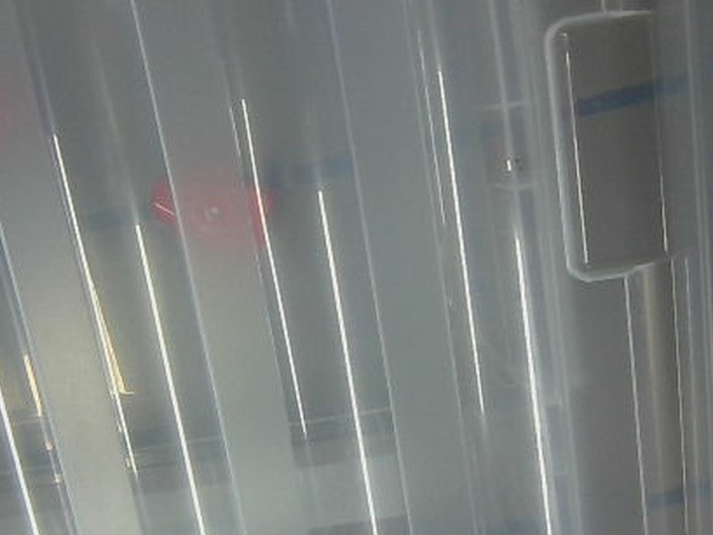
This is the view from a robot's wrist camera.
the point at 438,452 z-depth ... 30 centimetres
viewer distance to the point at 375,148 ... 28 centimetres
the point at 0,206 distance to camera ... 28 centimetres
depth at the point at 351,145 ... 28 centimetres
